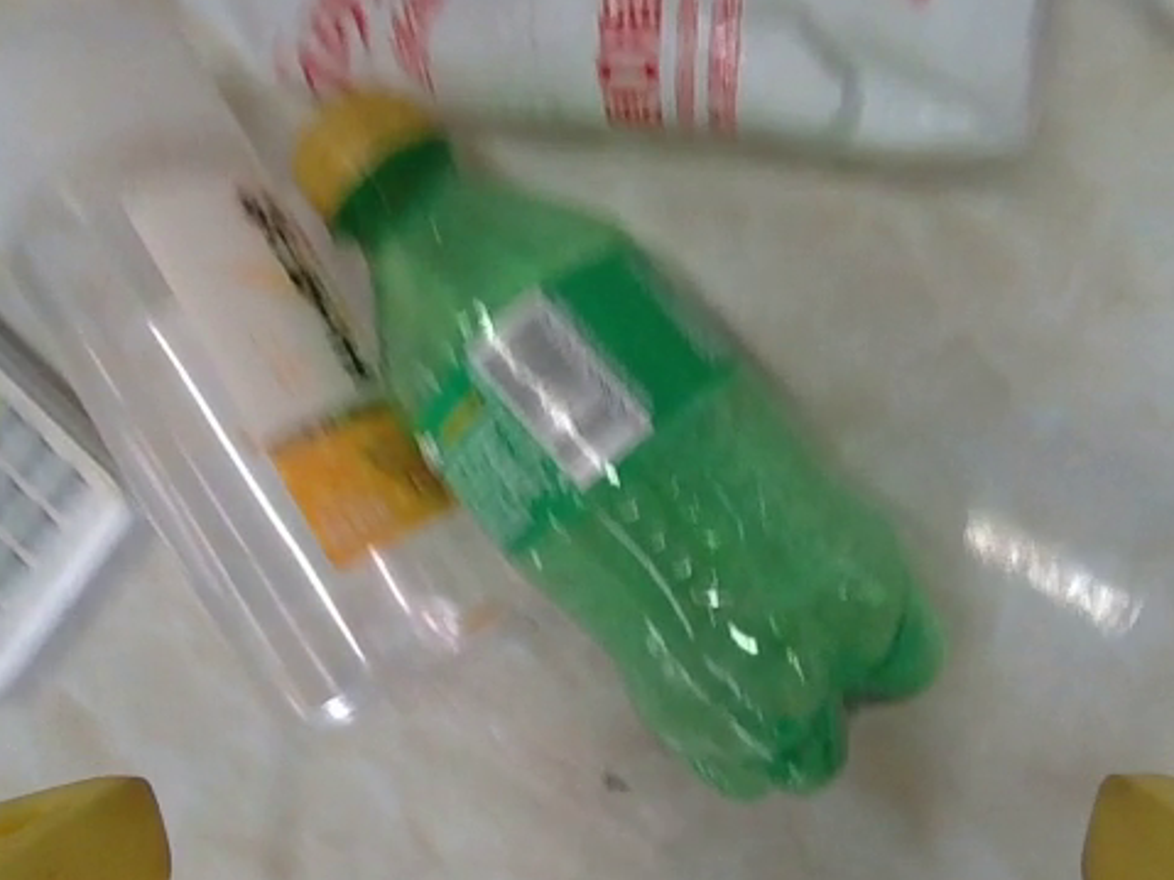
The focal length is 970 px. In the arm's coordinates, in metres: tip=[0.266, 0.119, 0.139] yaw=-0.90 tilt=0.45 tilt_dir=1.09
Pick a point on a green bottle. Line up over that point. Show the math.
Green bottle: at (645, 525)
Going straight down, the gripper lands at: (710, 636)
Gap right in the image ≈ -0.011 m
Gap up in the image ≈ 0.020 m
Image right, in the arm's axes = (cos(yaw), sin(yaw)) = (cos(-0.90), sin(-0.90)) = (0.622, -0.783)
Image up, in the arm's axes = (-sin(yaw), cos(yaw)) = (0.783, 0.622)
Move = gap right × image right + gap up × image up = -0.011 × (0.622, -0.783) + 0.020 × (0.783, 0.622) = (0.009, 0.021) m
New position = tip + move = (0.266, 0.119) + (0.009, 0.021) = (0.275, 0.140) m
Length of the move = √(0.009² + 0.021²) = 0.023 m
Lined up before moving (within 0.02 m)? 0.023 ≥ 0.02, so no
